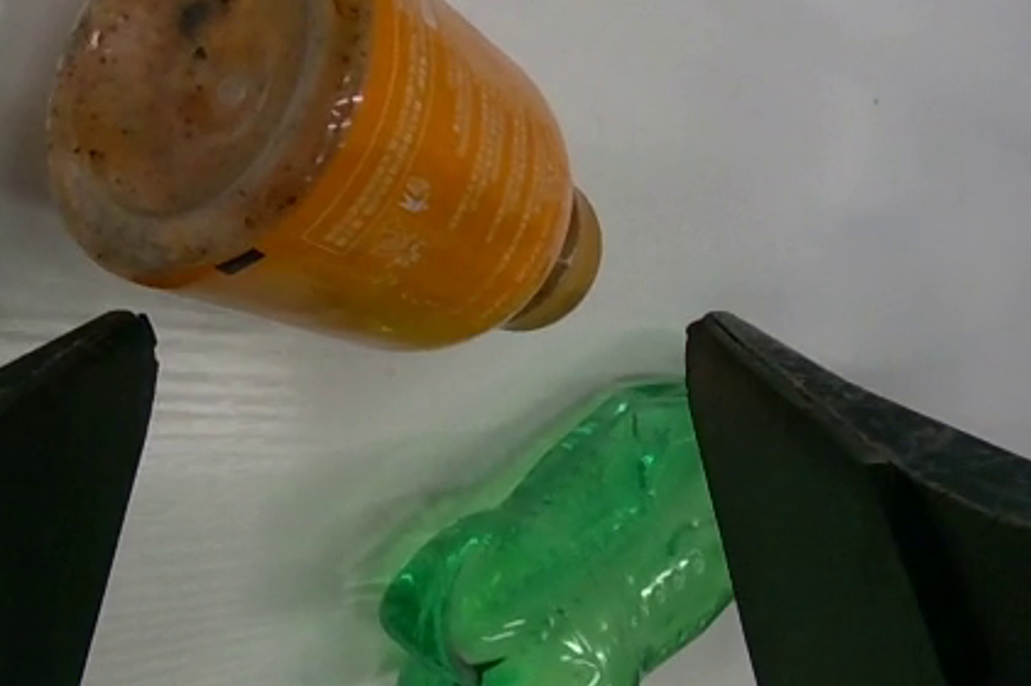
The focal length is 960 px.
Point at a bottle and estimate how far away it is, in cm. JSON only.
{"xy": [290, 140], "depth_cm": 12.5}
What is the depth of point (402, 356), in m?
0.239
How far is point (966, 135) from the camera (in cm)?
47.3
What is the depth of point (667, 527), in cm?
24.9
